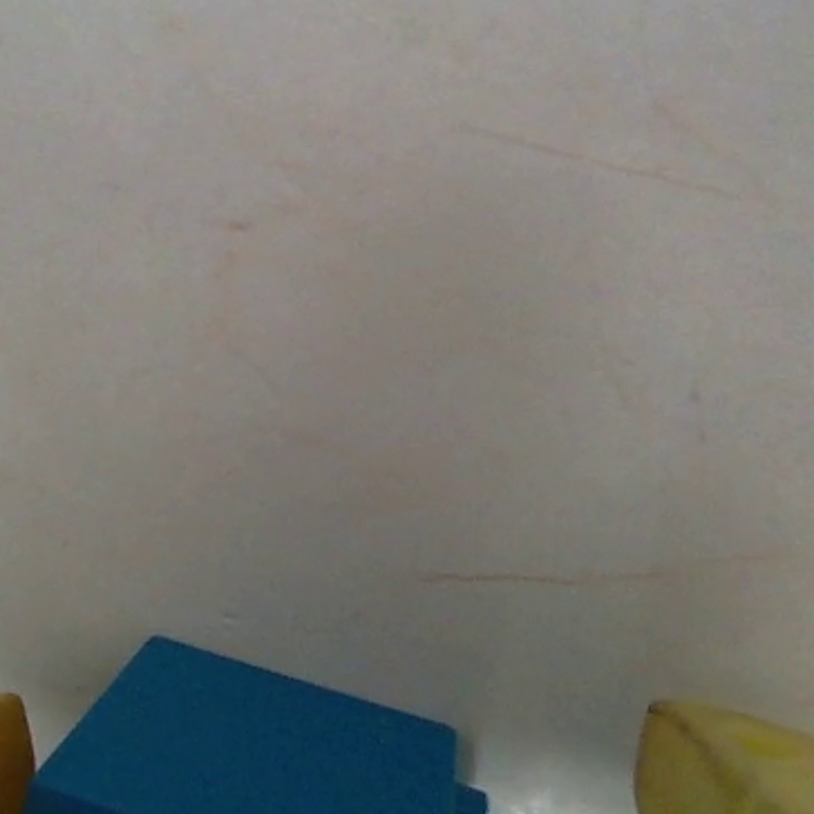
Compared with the fingertips, the blue lego sits off to the side by 10 millimeters left.
